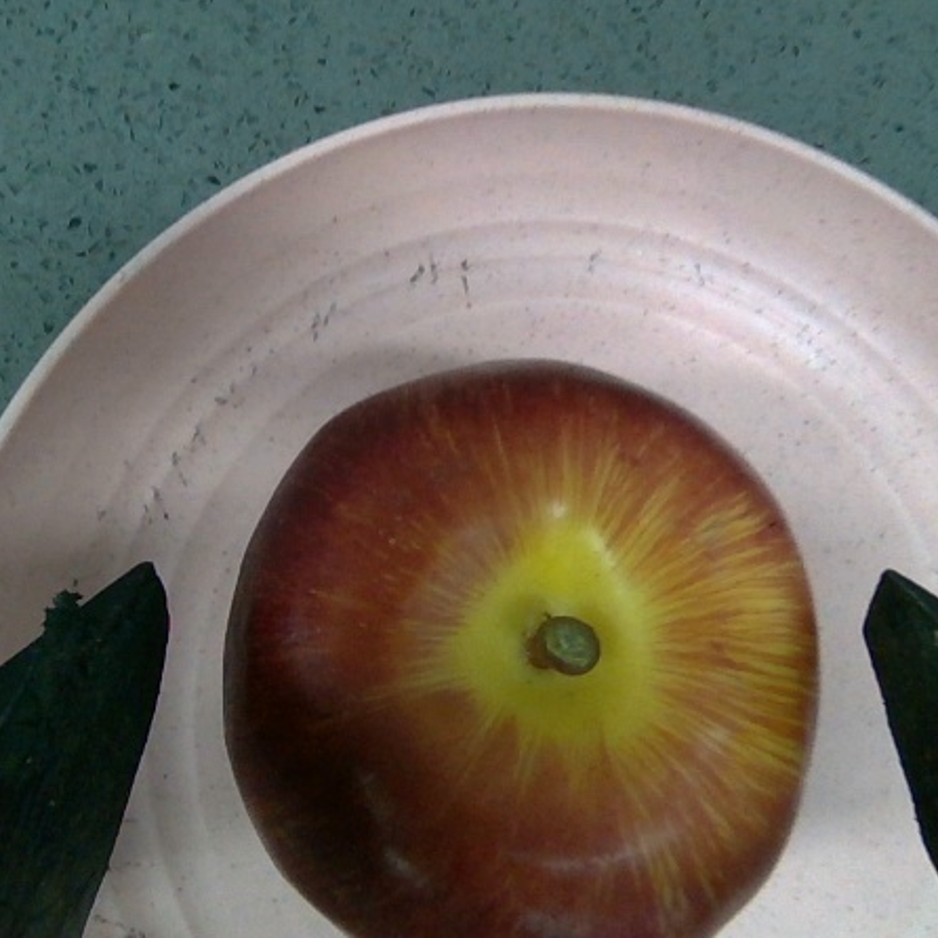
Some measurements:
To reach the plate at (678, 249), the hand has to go right.
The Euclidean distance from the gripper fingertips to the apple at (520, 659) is 0.6 inches.
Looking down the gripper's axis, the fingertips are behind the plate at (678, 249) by 3.6 inches.
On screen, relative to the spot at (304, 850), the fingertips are higher.
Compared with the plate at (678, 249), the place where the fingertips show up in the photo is lower.
